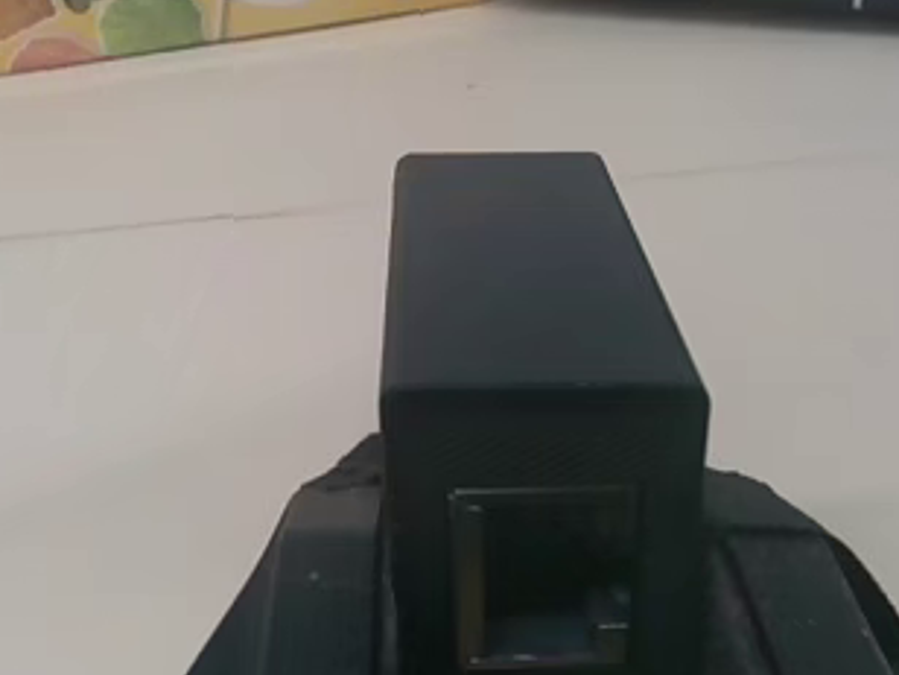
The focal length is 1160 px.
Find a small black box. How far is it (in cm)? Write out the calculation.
Position in the image: (541, 384)
Edges: (395, 581), (701, 581)
Apparent size = 701 − 395 = 306 px
Physical size ≈ 1.9 cm
Depth = focal length × physical size / apparent size = 1160 × 1.9 / 306 = 7.2 cm
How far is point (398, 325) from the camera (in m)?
0.077
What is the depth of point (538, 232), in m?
0.090
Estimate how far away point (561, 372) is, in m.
0.069
